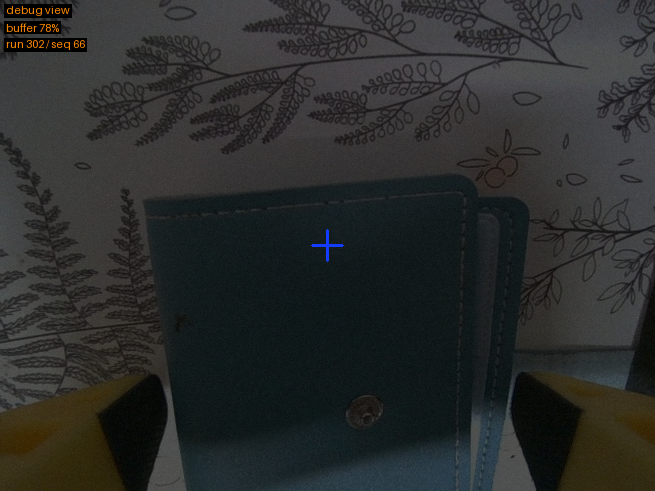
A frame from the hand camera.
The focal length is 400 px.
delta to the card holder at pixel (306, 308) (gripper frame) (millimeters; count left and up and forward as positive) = [7, 25, -2]
